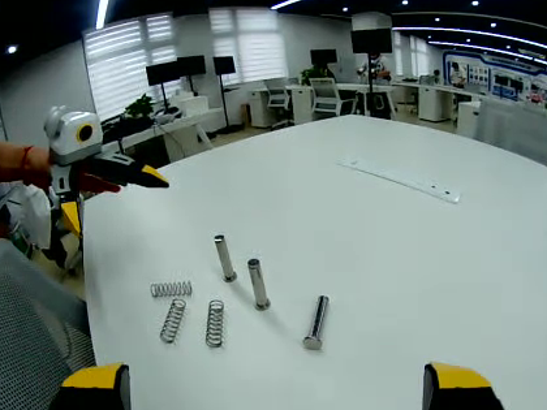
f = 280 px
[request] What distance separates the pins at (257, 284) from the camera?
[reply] 25.5 centimeters.
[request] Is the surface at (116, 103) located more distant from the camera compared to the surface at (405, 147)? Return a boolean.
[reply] True
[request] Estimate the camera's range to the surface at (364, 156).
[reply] 66.5 centimeters.
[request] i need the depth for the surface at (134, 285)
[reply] 32.6 centimeters.
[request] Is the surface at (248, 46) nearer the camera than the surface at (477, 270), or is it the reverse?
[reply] The surface at (477, 270).
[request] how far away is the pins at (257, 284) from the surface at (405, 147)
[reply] 65.6 centimeters.
